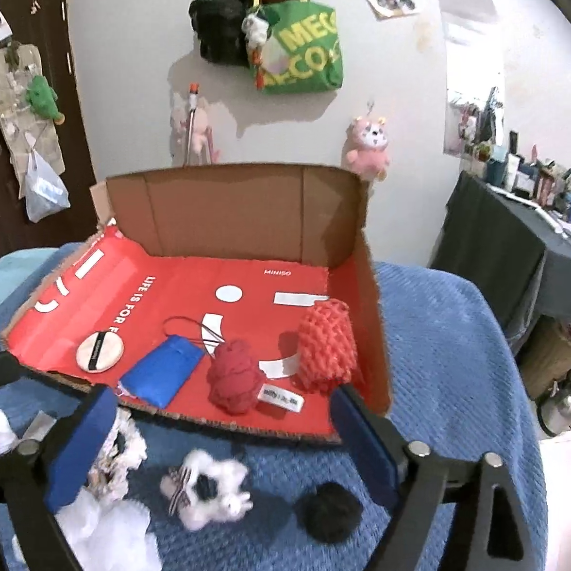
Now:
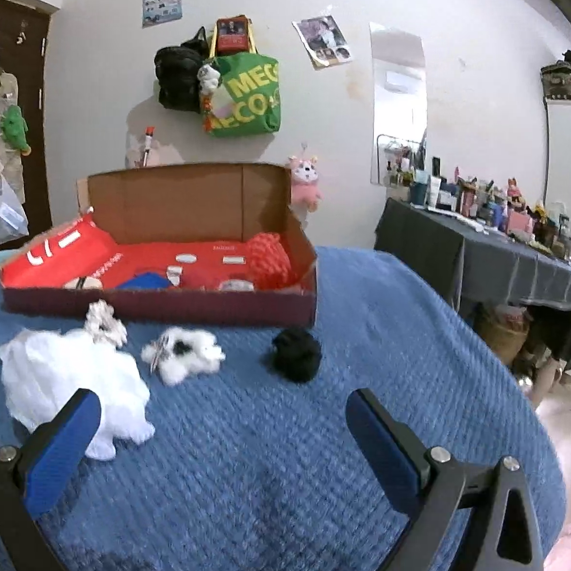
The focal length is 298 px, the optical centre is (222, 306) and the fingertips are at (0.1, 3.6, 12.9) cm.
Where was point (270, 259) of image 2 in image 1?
[330, 353]
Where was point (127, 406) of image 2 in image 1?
out of view
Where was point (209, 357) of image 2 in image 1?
[234, 508]
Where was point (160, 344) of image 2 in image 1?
[181, 479]
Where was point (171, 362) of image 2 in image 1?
[191, 509]
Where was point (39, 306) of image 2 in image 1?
[53, 378]
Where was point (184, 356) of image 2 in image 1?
[206, 503]
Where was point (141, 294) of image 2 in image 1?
[159, 413]
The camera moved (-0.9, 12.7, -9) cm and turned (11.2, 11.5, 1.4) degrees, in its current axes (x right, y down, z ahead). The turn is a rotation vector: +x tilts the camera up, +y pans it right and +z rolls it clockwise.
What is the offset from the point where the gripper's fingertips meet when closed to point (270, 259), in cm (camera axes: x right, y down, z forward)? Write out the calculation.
Same point in image 1: (330, 353)
Lens distortion: small
Without the rotation = (330, 353) rotated by (-11.2, -11.5, -1.4) degrees = (271, 409)
Parallax in y = 409 − 259 = 150 px
Pixels from centre = 409 − 306 = 103 px
Depth = (focal length × move down − pixels from centre × move ahead) ÷ parallax = (298 × 12.7 − 103 × (-9)) ÷ 150 = (3784.6 − (-927)) ÷ 150 = 4711.6 ÷ 150 = 31.4 cm
Right of the camera ≈ 5.2 cm
Down from the camera ≈ -5.0 cm
From the fingertips = (right, down, depth) − fingertips = (5.2, -5.0, 31.4) − (0.1, 3.6, 12.9) = (5.1, -8.6, 18.5) cm
Between the fingers? no
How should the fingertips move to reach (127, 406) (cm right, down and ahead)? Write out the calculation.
Same point in image 1: out of view, so can't triangulate
Depth ≈ 14.6 cm
Right of the camera ≈ -5.0 cm
Down from the camera ≈ 5.3 cm
From the fingertips = (right, down, depth) − fingertips = (-5.0, 5.3, 14.6) − (0.1, 3.6, 12.9) = (-5.1, 1.7, 1.7) cm
Between the fingers? no
